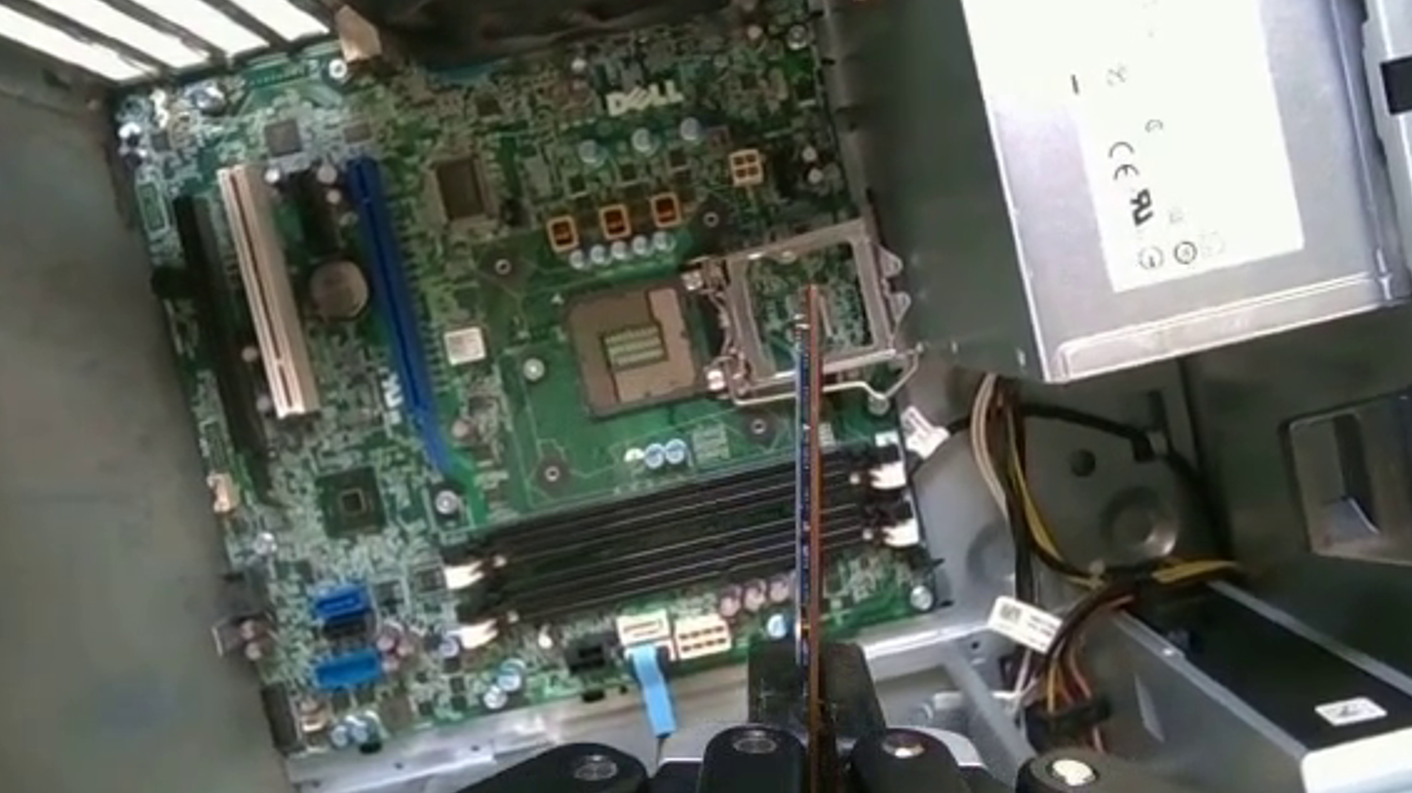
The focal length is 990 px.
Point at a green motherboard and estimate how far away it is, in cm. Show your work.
Location: (500, 440)
Edges: (197, 424), (892, 289)
Size in the image = √((892 − 197)² + (424 − 289)²) = 708 px
Actual size ≈ 24.8 cm
Depth = focal length × actual size / size in the image = 990 × 24.8 / 708 = 34.7 cm
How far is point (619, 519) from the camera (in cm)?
34.8
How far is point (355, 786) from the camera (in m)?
0.36
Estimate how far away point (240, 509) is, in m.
0.35
